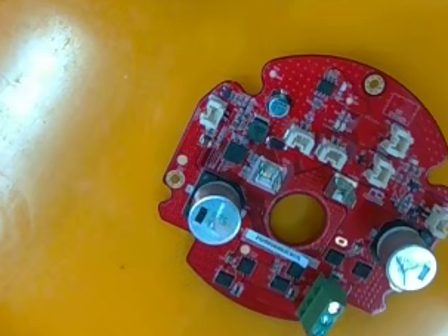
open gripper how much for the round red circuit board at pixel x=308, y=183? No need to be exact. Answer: I'd estimate 9 cm.
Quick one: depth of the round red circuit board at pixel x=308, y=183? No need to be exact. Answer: That's 19 cm.
